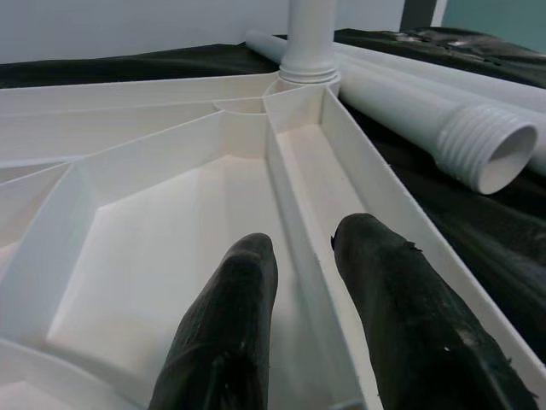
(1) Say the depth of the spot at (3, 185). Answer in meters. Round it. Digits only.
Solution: 0.17
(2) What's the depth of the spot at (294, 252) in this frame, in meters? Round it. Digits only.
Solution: 0.18
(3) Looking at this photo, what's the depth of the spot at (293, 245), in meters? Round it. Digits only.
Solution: 0.18
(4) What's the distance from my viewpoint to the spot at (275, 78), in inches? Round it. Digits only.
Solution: 12
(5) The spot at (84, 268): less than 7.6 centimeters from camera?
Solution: no
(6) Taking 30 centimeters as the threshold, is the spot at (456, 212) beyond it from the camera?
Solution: no
